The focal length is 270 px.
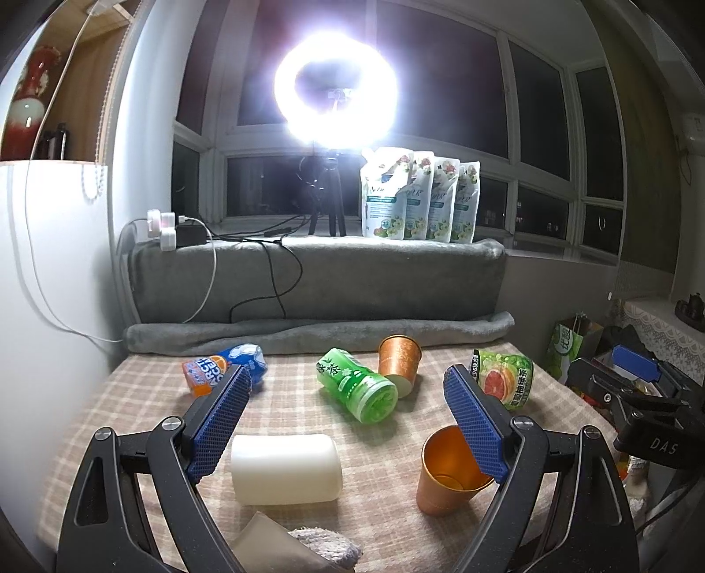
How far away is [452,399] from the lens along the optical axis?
101 mm

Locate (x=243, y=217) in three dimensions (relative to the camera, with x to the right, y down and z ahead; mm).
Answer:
(-489, -355, 1168)

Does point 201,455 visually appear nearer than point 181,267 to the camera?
Yes

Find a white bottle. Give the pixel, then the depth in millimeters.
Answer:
(287, 467), 186 millimeters

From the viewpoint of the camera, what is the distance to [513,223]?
1.323 meters

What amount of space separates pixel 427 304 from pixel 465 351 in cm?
12.7

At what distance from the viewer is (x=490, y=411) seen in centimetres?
7.9

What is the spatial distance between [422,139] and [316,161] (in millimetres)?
535

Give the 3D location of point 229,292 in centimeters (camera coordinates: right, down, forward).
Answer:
(-21.9, -0.2, 47.2)

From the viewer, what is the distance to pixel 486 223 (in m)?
1.357

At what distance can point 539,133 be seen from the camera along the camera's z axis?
46.36 inches

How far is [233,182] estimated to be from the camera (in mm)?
1106

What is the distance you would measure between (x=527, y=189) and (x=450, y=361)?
1.432m

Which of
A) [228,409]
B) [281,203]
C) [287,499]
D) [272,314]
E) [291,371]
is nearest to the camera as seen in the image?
[228,409]

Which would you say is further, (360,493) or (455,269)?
(455,269)

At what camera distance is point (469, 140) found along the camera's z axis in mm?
1183

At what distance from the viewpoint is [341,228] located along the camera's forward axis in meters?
0.569

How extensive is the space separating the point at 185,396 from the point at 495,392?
1.453ft
